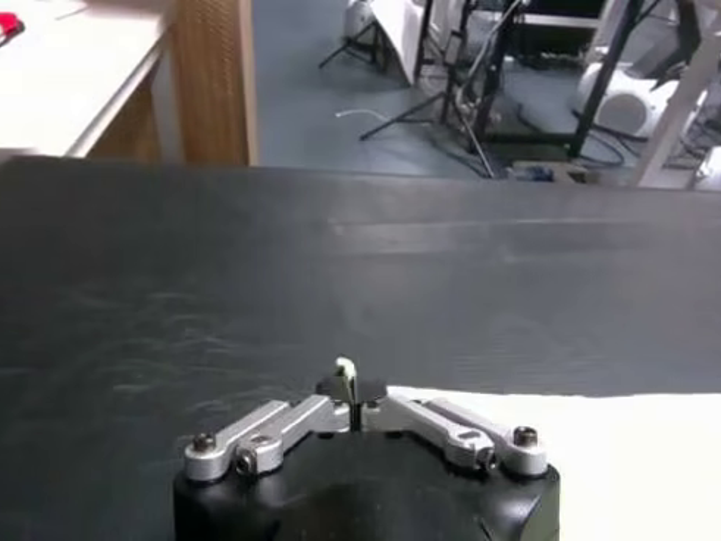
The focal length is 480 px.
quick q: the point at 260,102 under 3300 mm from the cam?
Yes.

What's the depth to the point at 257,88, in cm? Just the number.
265.0

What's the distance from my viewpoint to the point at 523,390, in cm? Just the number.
23.2

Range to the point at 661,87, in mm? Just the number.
2412

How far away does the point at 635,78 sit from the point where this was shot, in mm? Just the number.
2463

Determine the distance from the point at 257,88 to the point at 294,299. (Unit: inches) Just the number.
104.6

